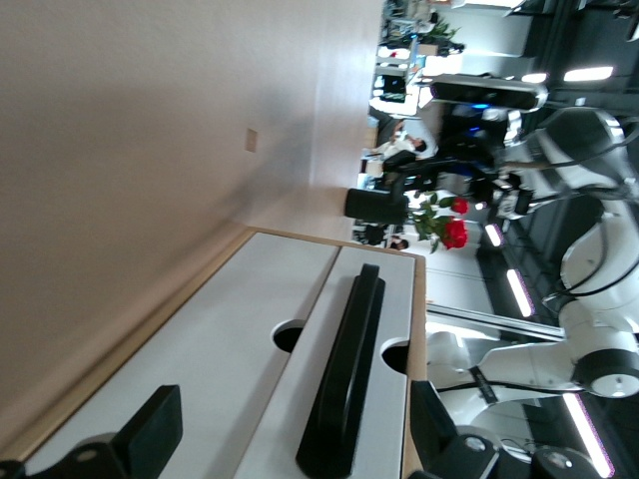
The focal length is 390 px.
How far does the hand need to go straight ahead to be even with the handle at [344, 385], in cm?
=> 5.1 cm.
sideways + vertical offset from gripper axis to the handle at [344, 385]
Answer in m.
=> Right: 0.023 m and down: 0.022 m.
